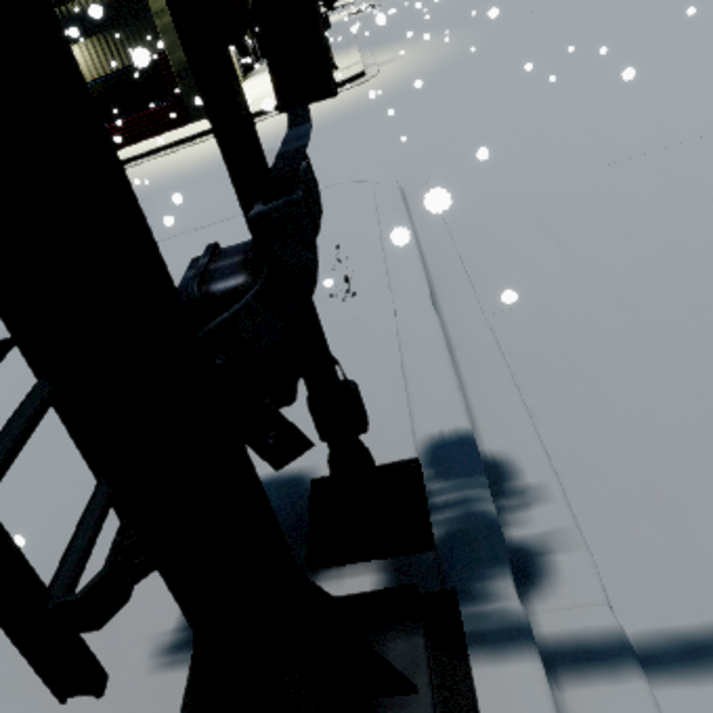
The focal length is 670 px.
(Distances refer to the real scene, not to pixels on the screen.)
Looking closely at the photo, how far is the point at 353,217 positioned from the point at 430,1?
3540cm

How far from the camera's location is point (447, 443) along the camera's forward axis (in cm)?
428

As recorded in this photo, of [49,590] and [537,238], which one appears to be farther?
[537,238]

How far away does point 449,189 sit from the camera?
9.62 m

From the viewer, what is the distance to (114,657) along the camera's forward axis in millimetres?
3427

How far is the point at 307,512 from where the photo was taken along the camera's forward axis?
409 cm

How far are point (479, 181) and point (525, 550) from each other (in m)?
6.82

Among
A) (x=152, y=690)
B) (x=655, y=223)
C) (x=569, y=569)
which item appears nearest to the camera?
(x=152, y=690)

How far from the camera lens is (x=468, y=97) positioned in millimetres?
14436

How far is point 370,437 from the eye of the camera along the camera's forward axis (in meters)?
4.59

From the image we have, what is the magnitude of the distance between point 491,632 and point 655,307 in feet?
11.3

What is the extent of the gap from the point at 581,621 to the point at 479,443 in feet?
4.88

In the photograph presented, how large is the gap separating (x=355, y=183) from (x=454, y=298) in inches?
175

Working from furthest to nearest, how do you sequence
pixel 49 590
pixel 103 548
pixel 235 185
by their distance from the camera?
pixel 103 548
pixel 235 185
pixel 49 590

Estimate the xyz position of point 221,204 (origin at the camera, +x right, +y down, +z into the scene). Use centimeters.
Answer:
(-271, -295, 1304)

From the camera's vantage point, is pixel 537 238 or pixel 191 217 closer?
pixel 537 238

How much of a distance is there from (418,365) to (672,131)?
19.2ft

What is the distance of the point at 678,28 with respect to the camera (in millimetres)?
13939

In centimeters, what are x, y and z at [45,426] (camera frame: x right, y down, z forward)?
(-303, 68, 611)

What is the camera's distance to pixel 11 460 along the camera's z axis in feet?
6.15

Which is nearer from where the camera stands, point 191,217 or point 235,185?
point 235,185

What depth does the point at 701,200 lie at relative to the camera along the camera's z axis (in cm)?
707

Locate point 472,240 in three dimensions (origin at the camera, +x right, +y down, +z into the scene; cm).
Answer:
(123, -128, 784)
